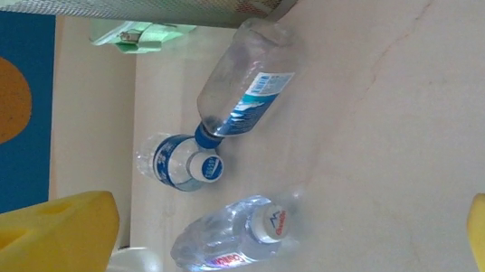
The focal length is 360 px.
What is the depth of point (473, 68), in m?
0.21
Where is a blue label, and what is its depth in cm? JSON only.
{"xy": [164, 153], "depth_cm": 40.0}
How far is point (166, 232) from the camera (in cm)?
54.0
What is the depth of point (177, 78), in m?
0.53
